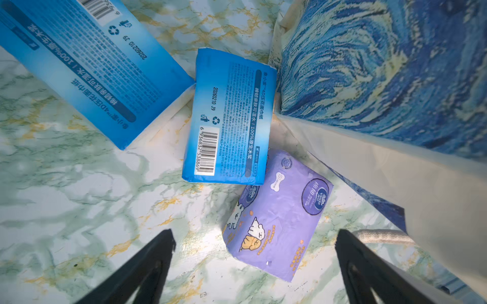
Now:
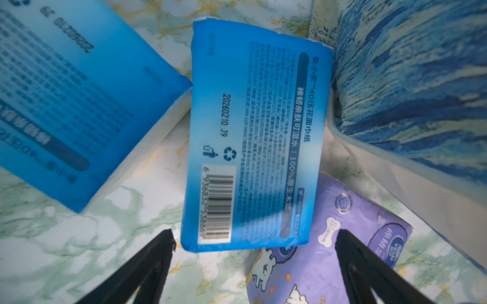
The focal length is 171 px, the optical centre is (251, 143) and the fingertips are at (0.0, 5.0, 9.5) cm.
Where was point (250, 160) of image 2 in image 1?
[227, 125]
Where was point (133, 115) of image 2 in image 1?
[163, 94]
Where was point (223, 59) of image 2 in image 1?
[214, 69]
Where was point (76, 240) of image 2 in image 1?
[94, 192]
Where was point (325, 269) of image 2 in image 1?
[275, 206]
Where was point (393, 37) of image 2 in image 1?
[299, 65]
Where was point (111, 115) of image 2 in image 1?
[151, 92]
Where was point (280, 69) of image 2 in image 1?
[245, 77]
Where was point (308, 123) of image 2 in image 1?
[261, 108]
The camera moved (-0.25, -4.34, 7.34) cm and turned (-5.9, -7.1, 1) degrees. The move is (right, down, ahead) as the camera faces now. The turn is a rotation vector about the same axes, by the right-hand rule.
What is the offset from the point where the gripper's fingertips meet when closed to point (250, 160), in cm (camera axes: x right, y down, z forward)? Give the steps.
Match in image 1: (227, 125)
Lens distortion: small
Without the rotation = (227, 125) rotated by (5.9, 7.1, -1) degrees = (248, 107)
Shift in y = 107 - 160 = -53 px
Pixels from centre = 107 - 143 = -36 px
Depth = (focal length * move down - pixels from centre * move ahead) / shift = (171 * (-4.34) - (-36) * 7.34) / (-53) = (-742.14 - (-264.24)) / (-53) = -477.9 / (-53) = 9.0 cm
Right of the camera = (x - centre x) * depth / focal length = (250 - 251) * 9.0 / 171 = -0.1 cm
Down from the camera = (y - centre y) * depth / focal length = (160 - 143) * 9.0 / 171 = 0.9 cm
Offset = (right, down, depth) - fingertips = (-0.1, 0.9, 9.0) - (0.0, 5.0, 9.5) = (-0.1, -4.1, -0.5) cm
Would the fingertips close on that exact spot? no
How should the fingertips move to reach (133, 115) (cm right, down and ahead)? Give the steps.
Match in image 1: (163, 94)
Lens distortion: small
Without the rotation = (163, 94) rotated by (5.9, 7.1, -1) degrees = (185, 79)
Shift in x = 185 - 133 = 52 px
Pixels from centre = 185 - 251 = -66 px
Depth = (focal length * move right - pixels from centre * move ahead) / shift = (171 * (-0.25) - (-66) * 7.34) / 52 = (-42.75 - (-484.44)) / 52 = 441.69 / 52 = 8.5 cm
Right of the camera = (x - centre x) * depth / focal length = (133 - 251) * 8.5 / 171 = -5.9 cm
Down from the camera = (y - centre y) * depth / focal length = (115 - 143) * 8.5 / 171 = -1.4 cm
Offset = (right, down, depth) - fingertips = (-5.9, -1.4, 8.5) - (0.0, 5.0, 9.5) = (-5.9, -6.4, -1.0) cm
Would the fingertips close on that exact spot? no
